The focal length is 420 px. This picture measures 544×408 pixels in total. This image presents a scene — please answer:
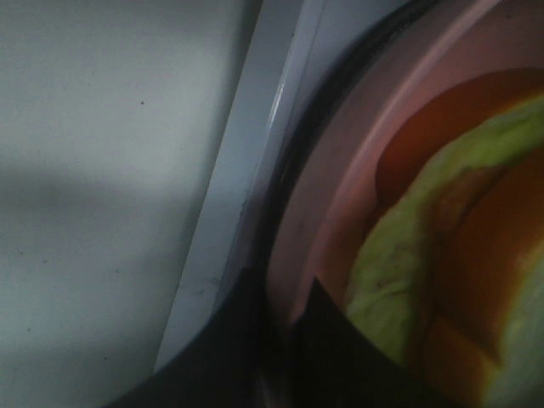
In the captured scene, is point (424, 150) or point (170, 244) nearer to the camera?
point (424, 150)

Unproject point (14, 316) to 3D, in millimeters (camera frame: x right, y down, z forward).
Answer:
(-93, 47, 155)

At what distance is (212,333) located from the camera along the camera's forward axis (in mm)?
82

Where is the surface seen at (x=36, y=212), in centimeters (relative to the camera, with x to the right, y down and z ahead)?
(-8.4, 0.9, 15.3)

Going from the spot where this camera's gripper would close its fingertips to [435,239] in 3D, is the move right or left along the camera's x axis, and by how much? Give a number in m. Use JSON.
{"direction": "right", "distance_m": 0.042}

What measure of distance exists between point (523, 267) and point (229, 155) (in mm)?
96

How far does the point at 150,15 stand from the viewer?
16.4 centimetres

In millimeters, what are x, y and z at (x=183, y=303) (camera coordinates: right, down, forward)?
(-32, 43, 156)

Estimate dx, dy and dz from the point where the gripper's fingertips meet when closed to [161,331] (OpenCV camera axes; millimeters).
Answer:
(-49, 33, 69)

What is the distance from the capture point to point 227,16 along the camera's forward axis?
7.17 inches

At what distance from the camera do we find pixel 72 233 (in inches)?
6.36

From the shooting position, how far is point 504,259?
0.096m

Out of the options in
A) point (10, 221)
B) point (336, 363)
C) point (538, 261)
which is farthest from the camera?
point (10, 221)

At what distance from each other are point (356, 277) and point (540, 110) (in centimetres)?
6.1

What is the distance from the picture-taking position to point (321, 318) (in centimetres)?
8.7

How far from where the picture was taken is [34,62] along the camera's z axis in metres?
0.145

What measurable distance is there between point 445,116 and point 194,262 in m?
0.098

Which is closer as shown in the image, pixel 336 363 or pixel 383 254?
pixel 336 363

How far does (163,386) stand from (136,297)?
0.124 metres

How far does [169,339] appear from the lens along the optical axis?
15.9 cm

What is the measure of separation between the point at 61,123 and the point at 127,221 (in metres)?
0.045

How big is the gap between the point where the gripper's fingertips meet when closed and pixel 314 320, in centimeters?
3.4

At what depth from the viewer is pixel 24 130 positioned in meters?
0.147

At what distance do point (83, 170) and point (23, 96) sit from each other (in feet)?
0.104

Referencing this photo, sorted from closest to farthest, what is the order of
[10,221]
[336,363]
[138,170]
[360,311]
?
[336,363]
[360,311]
[10,221]
[138,170]

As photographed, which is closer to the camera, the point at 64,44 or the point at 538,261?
the point at 538,261

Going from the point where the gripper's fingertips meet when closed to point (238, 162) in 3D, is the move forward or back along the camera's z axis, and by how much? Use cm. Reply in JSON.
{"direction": "forward", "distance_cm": 2.9}
